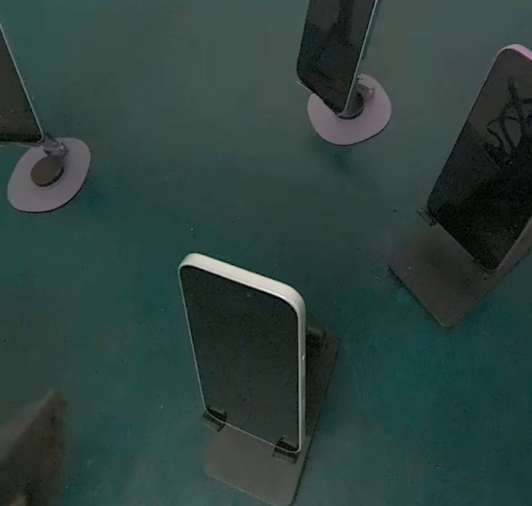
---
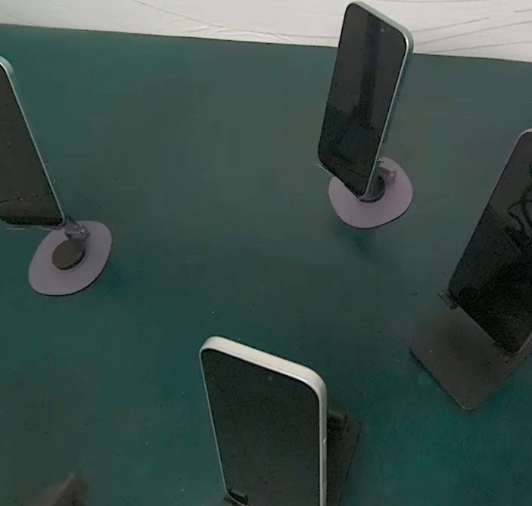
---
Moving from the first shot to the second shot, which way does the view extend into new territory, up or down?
Up.
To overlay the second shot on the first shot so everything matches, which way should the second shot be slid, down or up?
Up.
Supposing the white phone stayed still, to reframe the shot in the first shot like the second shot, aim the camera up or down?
Up.
